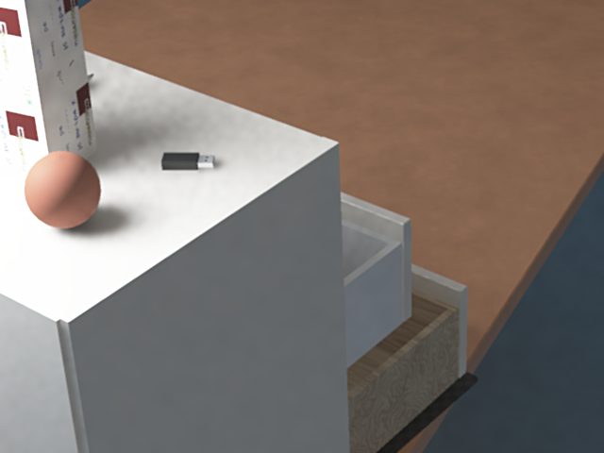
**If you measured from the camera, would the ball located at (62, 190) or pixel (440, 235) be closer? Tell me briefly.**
The ball located at (62, 190) is closest.

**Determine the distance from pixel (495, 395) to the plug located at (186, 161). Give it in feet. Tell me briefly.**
Estimated: 4.9 ft.

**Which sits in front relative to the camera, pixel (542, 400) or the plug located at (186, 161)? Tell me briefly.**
The closer one is the plug located at (186, 161).

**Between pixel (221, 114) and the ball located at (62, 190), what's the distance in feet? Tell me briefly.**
Best guess: 0.7 ft.

